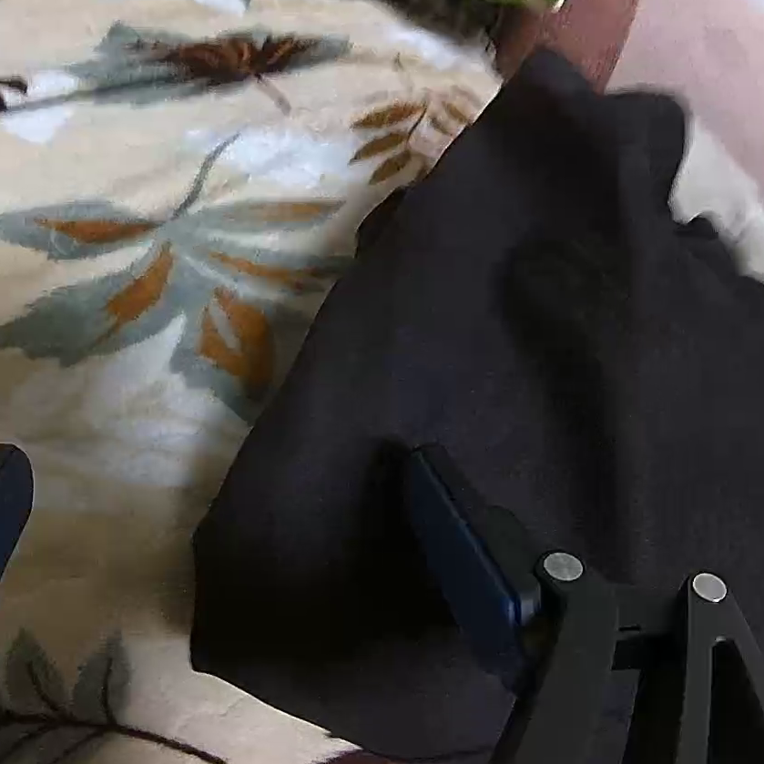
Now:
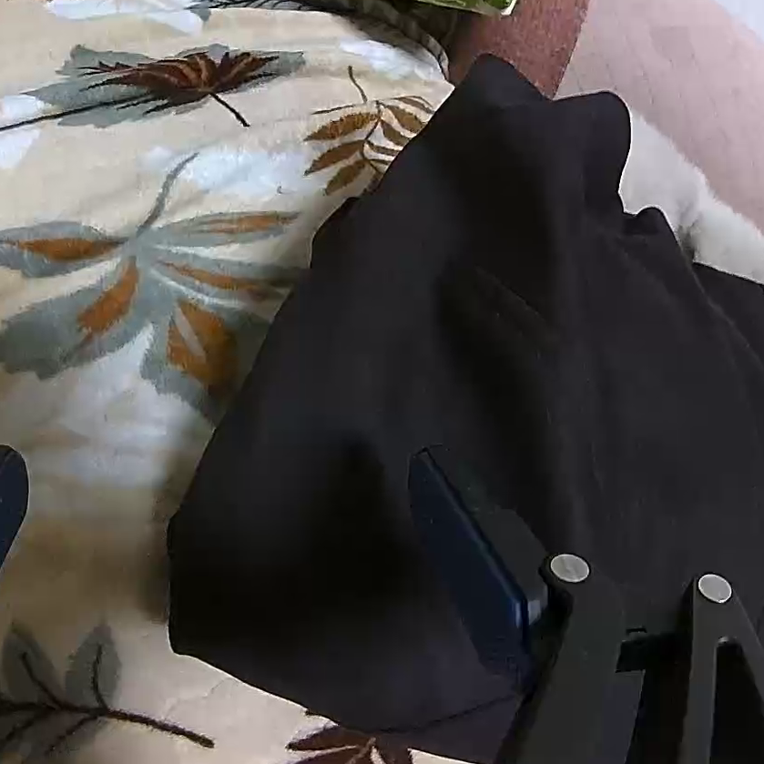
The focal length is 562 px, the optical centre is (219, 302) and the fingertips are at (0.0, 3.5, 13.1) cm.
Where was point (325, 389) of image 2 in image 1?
[377, 390]
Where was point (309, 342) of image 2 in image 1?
[357, 337]
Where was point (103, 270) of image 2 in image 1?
[134, 255]
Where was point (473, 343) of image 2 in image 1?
[538, 344]
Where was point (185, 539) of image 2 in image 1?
[214, 547]
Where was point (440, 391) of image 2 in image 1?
[502, 396]
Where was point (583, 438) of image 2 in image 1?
[653, 452]
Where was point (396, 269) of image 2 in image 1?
[456, 260]
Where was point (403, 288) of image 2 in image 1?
[464, 281]
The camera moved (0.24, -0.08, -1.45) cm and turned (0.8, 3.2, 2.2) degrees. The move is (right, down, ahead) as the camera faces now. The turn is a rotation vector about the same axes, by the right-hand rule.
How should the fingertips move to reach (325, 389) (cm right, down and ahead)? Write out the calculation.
In image 1: (377, 390)
Lens distortion: too large to triangulate
Depth: about 14.7 cm
Right of the camera = (x - centre x) * depth / focal length = (325 - 219) * 14.7 / 562 = 2.8 cm
Down from the camera = (y - centre y) * depth / focal length = (389 - 302) * 14.7 / 562 = 2.3 cm
From the fingertips = (right, down, depth) - fingertips = (2.8, 2.3, 14.7) - (0.0, 3.5, 13.1) = (2.8, -1.2, 1.6) cm
Between the fingers? no
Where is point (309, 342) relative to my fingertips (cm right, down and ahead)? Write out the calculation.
In image 1: (357, 337)
Lens distortion: too large to triangulate
Depth: about 15.6 cm
Right of the camera = (x - centre x) * depth / focal length = (309 - 219) * 15.6 / 562 = 2.5 cm
Down from the camera = (y - centre y) * depth / focal length = (342 - 302) * 15.6 / 562 = 1.1 cm
From the fingertips = (right, down, depth) - fingertips = (2.5, 1.1, 15.6) - (0.0, 3.5, 13.1) = (2.5, -2.4, 2.5) cm
Between the fingers? no
